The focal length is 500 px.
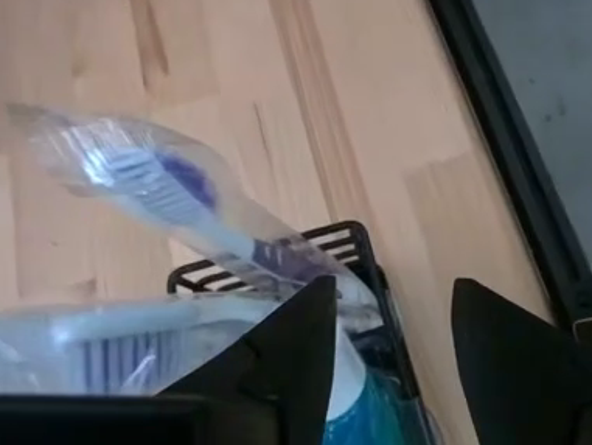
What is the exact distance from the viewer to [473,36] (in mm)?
308

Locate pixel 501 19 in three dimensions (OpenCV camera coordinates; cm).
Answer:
(47.4, -46.9, 110.6)

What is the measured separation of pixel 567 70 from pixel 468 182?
95.4 cm

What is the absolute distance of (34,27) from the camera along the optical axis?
0.377 m

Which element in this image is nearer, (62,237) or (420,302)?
(420,302)

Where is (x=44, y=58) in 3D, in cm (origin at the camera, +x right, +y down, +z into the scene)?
(-17.5, -11.5, 36.6)

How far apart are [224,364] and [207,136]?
27.1 cm

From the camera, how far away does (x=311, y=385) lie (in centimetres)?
7.5

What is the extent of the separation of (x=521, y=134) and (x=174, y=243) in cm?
21.6

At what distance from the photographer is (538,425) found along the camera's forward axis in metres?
0.065

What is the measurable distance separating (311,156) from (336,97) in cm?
4.3

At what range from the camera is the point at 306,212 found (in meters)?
0.297

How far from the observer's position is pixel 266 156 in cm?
31.3

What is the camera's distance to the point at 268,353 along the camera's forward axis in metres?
0.070

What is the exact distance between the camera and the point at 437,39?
1.039 feet

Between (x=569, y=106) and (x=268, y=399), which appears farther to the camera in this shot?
(x=569, y=106)

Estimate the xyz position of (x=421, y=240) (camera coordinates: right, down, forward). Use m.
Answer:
(0.072, 0.010, 0.280)

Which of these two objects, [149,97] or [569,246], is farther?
[149,97]

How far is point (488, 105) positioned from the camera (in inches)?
11.53

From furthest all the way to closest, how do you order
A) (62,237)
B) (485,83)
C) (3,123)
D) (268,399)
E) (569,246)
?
(3,123), (62,237), (485,83), (569,246), (268,399)

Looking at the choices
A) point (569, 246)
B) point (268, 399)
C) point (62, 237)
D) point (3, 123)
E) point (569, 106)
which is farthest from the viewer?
point (569, 106)

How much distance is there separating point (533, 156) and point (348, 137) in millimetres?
110

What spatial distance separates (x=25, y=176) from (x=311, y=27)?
21.0 centimetres
